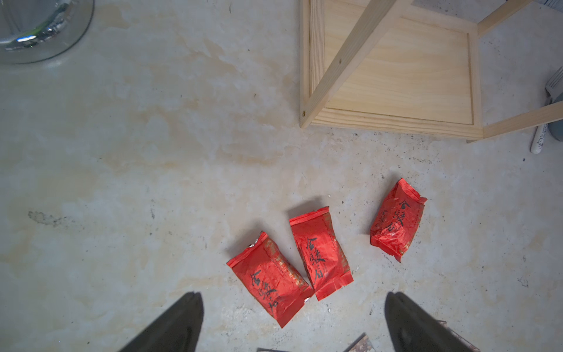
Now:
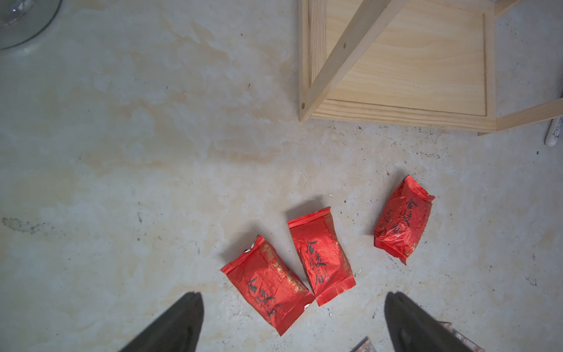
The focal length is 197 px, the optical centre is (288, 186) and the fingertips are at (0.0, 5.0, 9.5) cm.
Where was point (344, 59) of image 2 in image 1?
[340, 72]
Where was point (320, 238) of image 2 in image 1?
[320, 235]
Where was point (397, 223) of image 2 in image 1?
[392, 222]
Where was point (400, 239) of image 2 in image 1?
[394, 238]
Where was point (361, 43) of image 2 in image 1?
[355, 57]
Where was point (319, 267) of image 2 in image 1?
[318, 263]
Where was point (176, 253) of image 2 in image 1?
[185, 247]
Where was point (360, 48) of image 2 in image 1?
[353, 63]
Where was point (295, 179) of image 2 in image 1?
[296, 181]
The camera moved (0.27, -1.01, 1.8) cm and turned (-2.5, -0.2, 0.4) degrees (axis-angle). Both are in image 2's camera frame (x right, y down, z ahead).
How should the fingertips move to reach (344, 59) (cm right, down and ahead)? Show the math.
In image 1: (340, 72)
Lens distortion: small
Corrected for the turn = (340, 72) rotated by (2.5, 0.2, -0.4) degrees = (341, 60)
Parallax in x = 341 − 344 = -3 px, too small to triangulate
Estimated depth ≈ 13.8 cm
Right of the camera ≈ 3.9 cm
Down from the camera ≈ -8.3 cm
Offset = (right, down, depth) − fingertips = (3.9, -8.3, 13.8) − (0.0, 5.0, 9.5) = (3.9, -13.3, 4.3) cm
Is that point where the fingertips would close? no
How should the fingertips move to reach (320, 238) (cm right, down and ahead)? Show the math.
In image 1: (320, 235)
Lens distortion: small
Corrected for the turn = (320, 235) rotated by (2.5, 0.2, -0.4) degrees = (321, 226)
Parallax in y = 226 − 238 = -12 px
Pixels from centre = 226 − 186 = 40 px
Depth = (focal length × move down − pixels from centre × move ahead) ÷ parallax = (197 × (-1.01) − 40 × 1.8) ÷ (-12) = (-198.97 − 72) ÷ (-12) = -270.97 ÷ (-12) = 22.6 cm
Right of the camera ≈ 3.7 cm
Down from the camera ≈ 5.5 cm
Offset = (right, down, depth) − fingertips = (3.7, 5.5, 22.6) − (0.0, 5.0, 9.5) = (3.7, 0.5, 13.1) cm
Is that point where the fingertips would close? no
